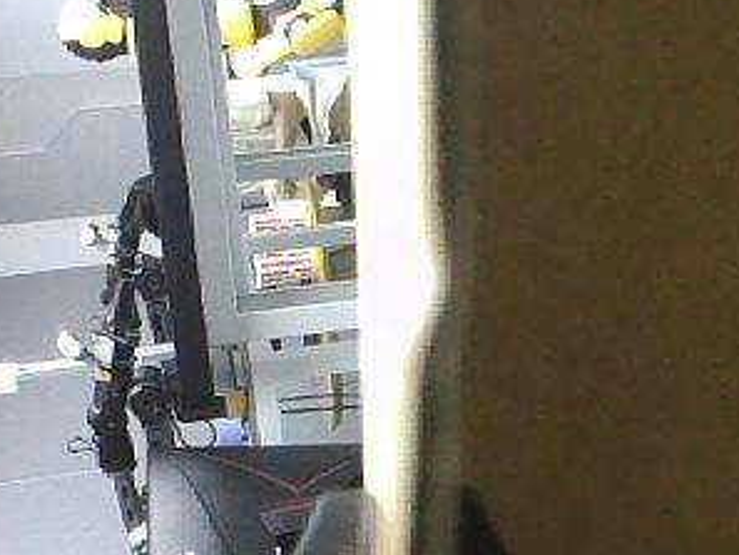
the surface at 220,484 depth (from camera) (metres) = 1.7
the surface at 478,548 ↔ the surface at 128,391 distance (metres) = 2.1
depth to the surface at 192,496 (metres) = 1.7
